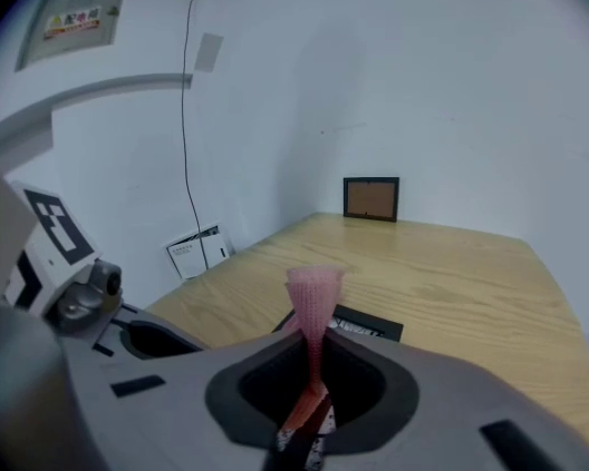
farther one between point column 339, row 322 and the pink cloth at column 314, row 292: point column 339, row 322
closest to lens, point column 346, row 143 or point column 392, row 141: point column 392, row 141
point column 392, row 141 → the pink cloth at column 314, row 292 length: 15.9 in
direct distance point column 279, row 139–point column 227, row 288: 20.3 in
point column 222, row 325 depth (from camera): 7.3 in
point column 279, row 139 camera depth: 21.7 in
